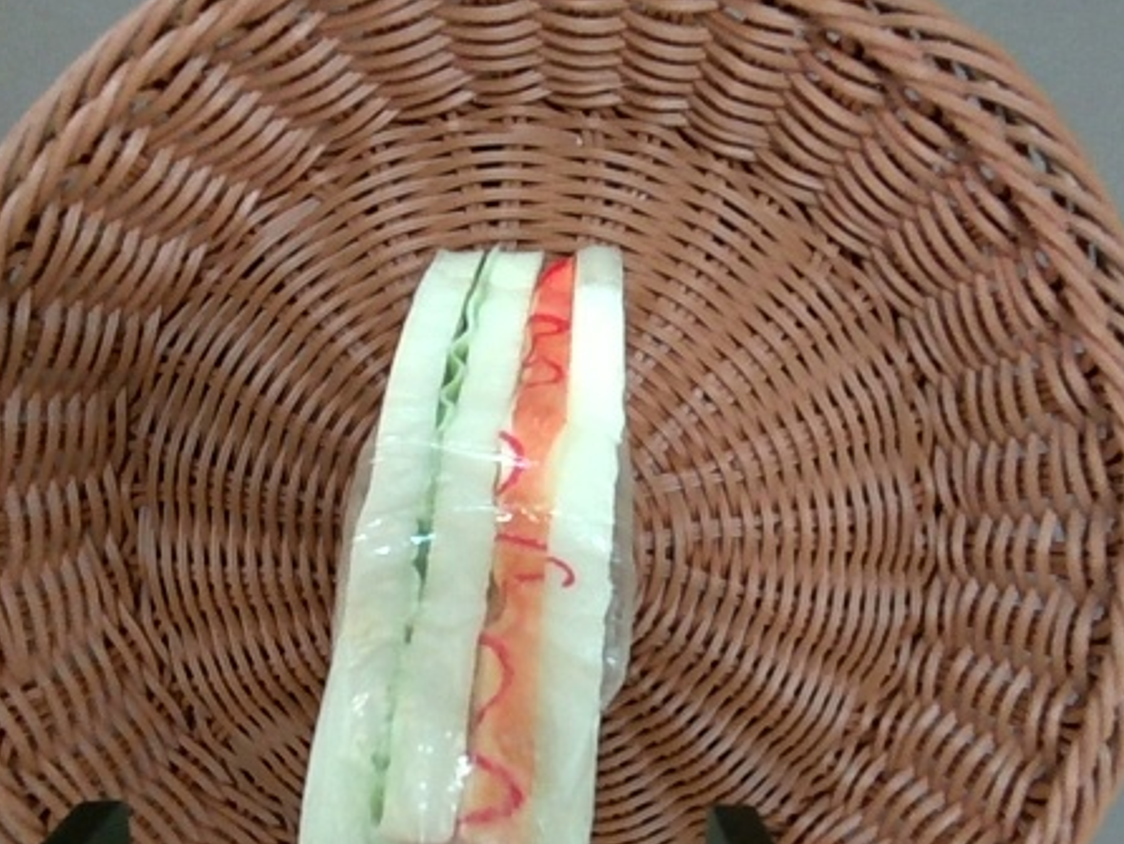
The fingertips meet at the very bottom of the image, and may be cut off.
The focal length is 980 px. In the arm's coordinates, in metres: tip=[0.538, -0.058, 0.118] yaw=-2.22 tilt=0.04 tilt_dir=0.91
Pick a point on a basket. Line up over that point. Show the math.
Basket: at (946, 469)
Going straight down, the gripper lands at: (425, 819)
Error right in the image: about 0.127 m
Error up in the image: about 0.044 m
Image right, in the arm's axes = (cos(yaw), sin(yaw)) = (cos(-2.22), sin(-2.22)) = (-0.605, -0.797)
Image up, in the arm's axes = (-sin(yaw), cos(yaw)) = (0.797, -0.605)
Move = error right * image right + error up * image up = 0.127 * (-0.605, -0.797) + 0.044 * (0.797, -0.605) = (-0.042, -0.128) m
Goal = tip + move = (0.538, -0.058) + (-0.042, -0.128) = (0.496, -0.186) m
Distance to move = sqrt((-0.042)^2 + (-0.128)^2) = 0.135 m
Lined up before the move (within 0.02 m)? 0.135 >= 0.02, so no
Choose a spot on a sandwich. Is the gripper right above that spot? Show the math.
Sandwich: at (472, 621)
Going straight down, the gripper lands at: (425, 819)
Error right in the image: about 0.008 m
Error up in the image: about 0.030 m
Image right, in the arm's axes = (cos(yaw), sin(yaw)) = (cos(-2.22), sin(-2.22)) = (-0.605, -0.797)
Image up, in the arm's axes = (-sin(yaw), cos(yaw)) = (0.797, -0.605)
Move = error right * image right + error up * image up = 0.008 * (-0.605, -0.797) + 0.030 * (0.797, -0.605) = (0.019, -0.025) m
Goal = tip + move = (0.538, -0.058) + (0.019, -0.025) = (0.557, -0.083) m
Distance to move = sqrt(0.019^2 + (-0.025)^2) = 0.031 m
Lined up (within 0.02 m)? 0.031 >= 0.02, so no
